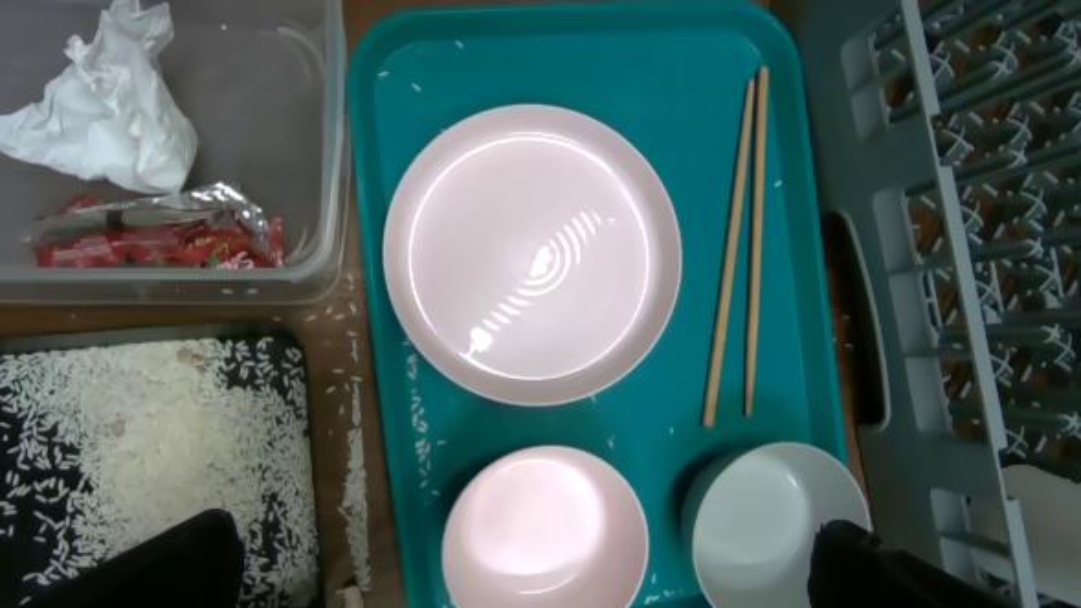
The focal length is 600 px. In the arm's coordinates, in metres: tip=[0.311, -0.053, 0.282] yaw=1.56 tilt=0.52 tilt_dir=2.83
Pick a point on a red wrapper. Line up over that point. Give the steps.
Red wrapper: at (149, 232)
Going straight down, the gripper lands at: (449, 402)
Gap right in the picture: about -0.164 m
Gap up in the picture: about 0.095 m
Picture right, in the arm's axes = (cos(yaw), sin(yaw)) = (cos(1.56), sin(1.56)) = (0.011, 1.000)
Picture up, in the arm's axes = (-sin(yaw), cos(yaw)) = (-1.000, 0.011)
Move = gap right * picture right + gap up * picture up = -0.164 * (0.011, 1.000) + 0.095 * (-1.000, 0.011) = (-0.097, -0.163) m
Target = tip + move = (0.311, -0.053) + (-0.097, -0.163) = (0.214, -0.216) m
Length of the move = sqrt((-0.097)^2 + (-0.163)^2) = 0.190 m
Lined up already (within 0.02 m)? 0.190 >= 0.02, so no
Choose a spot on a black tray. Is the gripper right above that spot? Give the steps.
Black tray: at (123, 441)
Going straight down, the gripper lands at: (449, 402)
Gap right in the picture: about -0.189 m
Gap up in the picture: about -0.022 m
Picture right, in the arm's axes = (cos(yaw), sin(yaw)) = (cos(1.56), sin(1.56)) = (0.011, 1.000)
Picture up, in the arm's axes = (-sin(yaw), cos(yaw)) = (-1.000, 0.011)
Move = gap right * picture right + gap up * picture up = -0.189 * (0.011, 1.000) + (-0.022) * (-1.000, 0.011) = (0.020, -0.189) m
Target = tip + move = (0.311, -0.053) + (0.020, -0.189) = (0.331, -0.242) m
Length of the move = sqrt(0.020^2 + (-0.189)^2) = 0.190 m
Lined up (within 0.02 m)? 0.190 >= 0.02, so no
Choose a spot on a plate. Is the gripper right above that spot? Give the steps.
Plate: at (534, 256)
Going straight down, the gripper lands at: (449, 402)
Gap right in the picture: about 0.053 m
Gap up in the picture: about 0.094 m
Picture right, in the arm's axes = (cos(yaw), sin(yaw)) = (cos(1.56), sin(1.56)) = (0.011, 1.000)
Picture up, in the arm's axes = (-sin(yaw), cos(yaw)) = (-1.000, 0.011)
Move = gap right * picture right + gap up * picture up = 0.053 * (0.011, 1.000) + 0.094 * (-1.000, 0.011) = (-0.093, 0.054) m
Target = tip + move = (0.311, -0.053) + (-0.093, 0.054) = (0.218, 0.001) m
Length of the move = sqrt((-0.093)^2 + 0.054^2) = 0.108 m
Lined up (within 0.02 m)? 0.108 >= 0.02, so no
